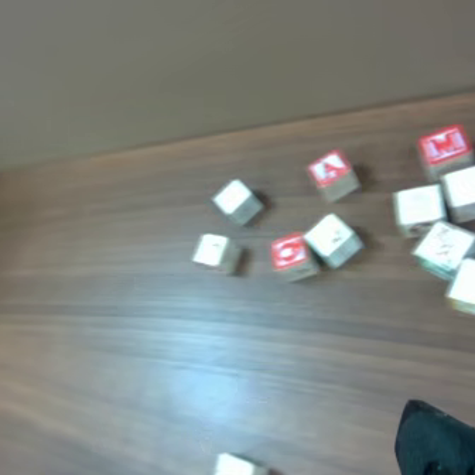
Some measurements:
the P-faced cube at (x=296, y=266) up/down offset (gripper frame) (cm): down 10.8
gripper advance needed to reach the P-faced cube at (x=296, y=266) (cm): 29.4
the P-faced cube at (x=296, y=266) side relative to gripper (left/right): right
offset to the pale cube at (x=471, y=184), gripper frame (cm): right 21.9, down 2.3, forward 26.1
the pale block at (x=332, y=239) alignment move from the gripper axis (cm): right 13.1, down 8.0
